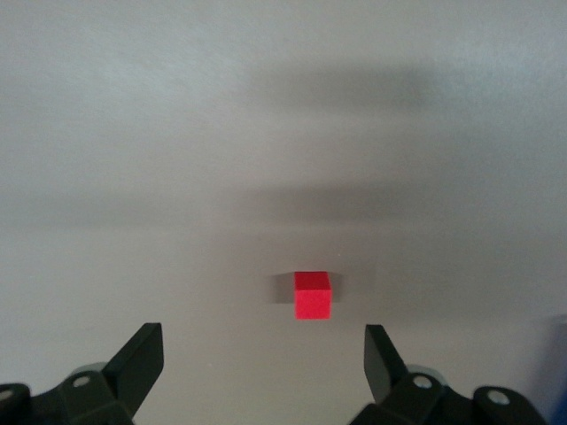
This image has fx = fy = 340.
What's the distance to the spot at pixel (162, 317) from the camera position?
Options: 0.38 m | 0.74 m | 1.04 m | 0.53 m
0.38 m
Find the distance between the spot at pixel (254, 161) and the camera.
Options: 0.32 m | 0.04 m | 0.15 m | 0.08 m
0.32 m
Please tell me the depth of the spot at pixel (42, 351) as seen from the camera.
Options: 0.68 m | 1.18 m | 0.39 m
0.39 m
